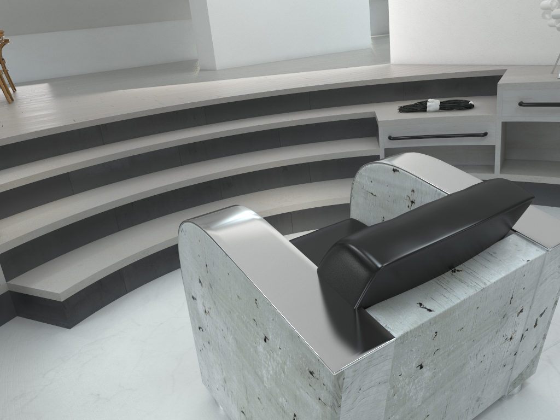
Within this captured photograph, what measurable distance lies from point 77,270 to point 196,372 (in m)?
0.84

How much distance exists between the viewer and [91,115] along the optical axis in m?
3.31

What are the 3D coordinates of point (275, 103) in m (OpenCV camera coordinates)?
(-0.03, -0.68, 3.57)

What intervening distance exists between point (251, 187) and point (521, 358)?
1908 millimetres

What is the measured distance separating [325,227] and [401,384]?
73 cm

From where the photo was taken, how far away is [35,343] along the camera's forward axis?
1987 millimetres

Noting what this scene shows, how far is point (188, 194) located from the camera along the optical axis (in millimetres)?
2828

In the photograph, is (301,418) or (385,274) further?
(301,418)

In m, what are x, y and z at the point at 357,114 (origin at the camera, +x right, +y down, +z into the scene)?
(0.52, -0.55, 3.27)

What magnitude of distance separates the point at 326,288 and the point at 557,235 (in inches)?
25.0

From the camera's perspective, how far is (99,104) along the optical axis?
3990mm

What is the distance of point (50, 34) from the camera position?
10.0 meters

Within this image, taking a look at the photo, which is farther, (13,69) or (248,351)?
(13,69)

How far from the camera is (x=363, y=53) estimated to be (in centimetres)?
646

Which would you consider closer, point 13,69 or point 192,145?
point 192,145

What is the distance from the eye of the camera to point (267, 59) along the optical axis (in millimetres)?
6961

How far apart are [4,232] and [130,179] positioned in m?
0.82

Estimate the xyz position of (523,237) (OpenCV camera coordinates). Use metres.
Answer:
(0.61, 0.11, 1.21)

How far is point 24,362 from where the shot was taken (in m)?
1.87

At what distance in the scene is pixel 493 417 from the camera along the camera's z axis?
53.9 inches

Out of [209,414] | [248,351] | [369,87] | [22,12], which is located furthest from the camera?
[22,12]

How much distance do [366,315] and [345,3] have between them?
283 inches

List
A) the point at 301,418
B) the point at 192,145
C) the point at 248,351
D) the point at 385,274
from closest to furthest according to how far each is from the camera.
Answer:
the point at 385,274 < the point at 301,418 < the point at 248,351 < the point at 192,145
